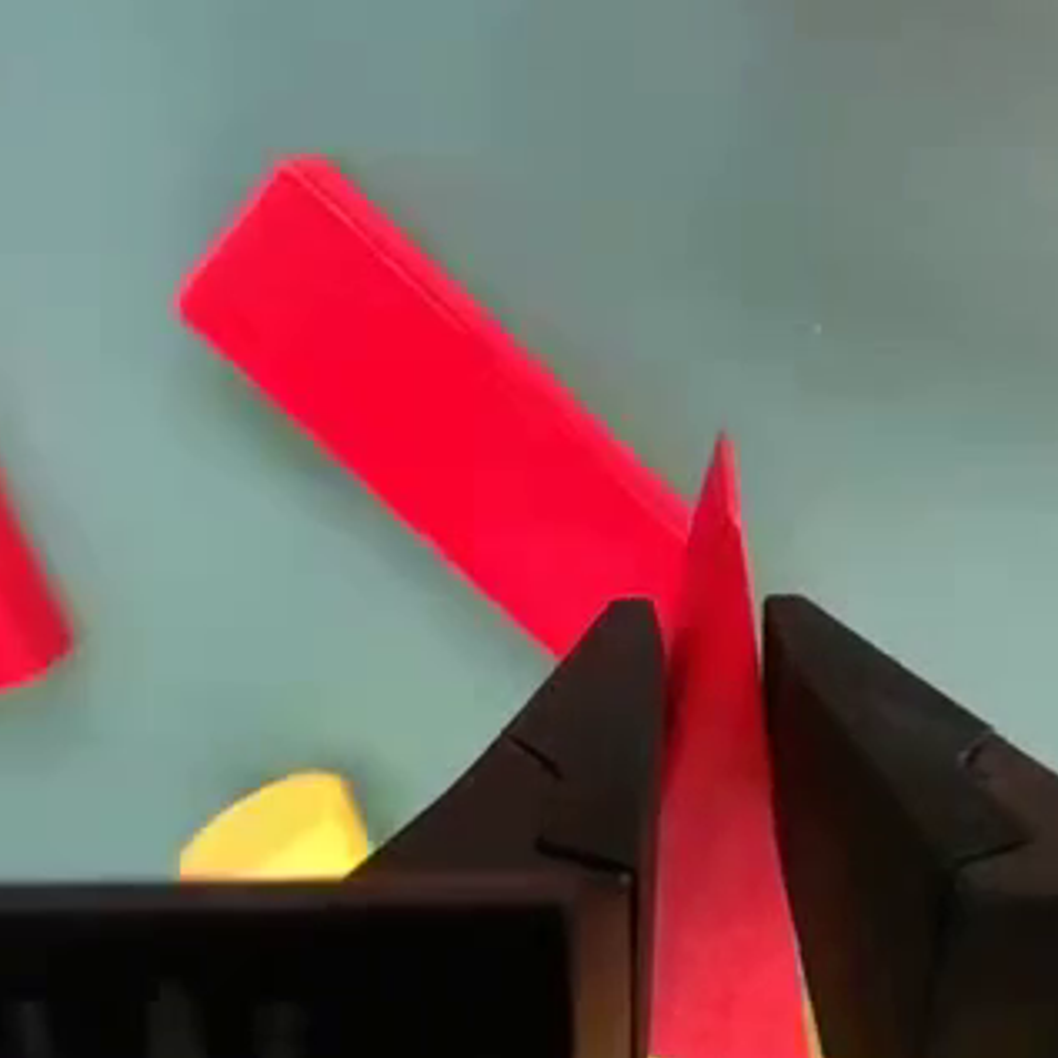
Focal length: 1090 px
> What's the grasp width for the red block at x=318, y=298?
About 3.2 cm, judging by the image.
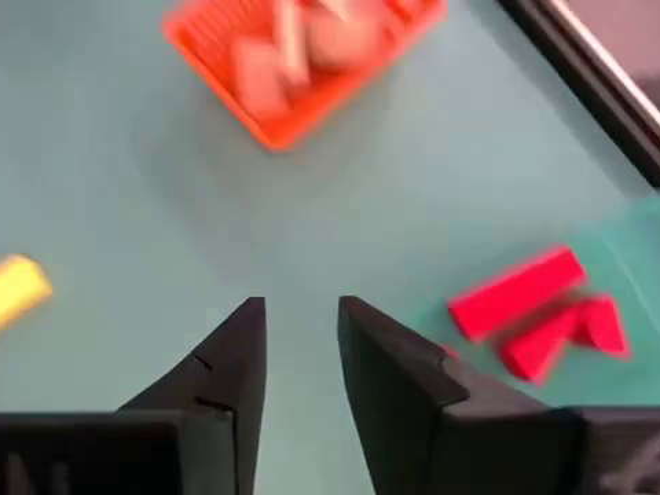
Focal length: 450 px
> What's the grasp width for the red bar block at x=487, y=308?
About 2.9 cm, judging by the image.
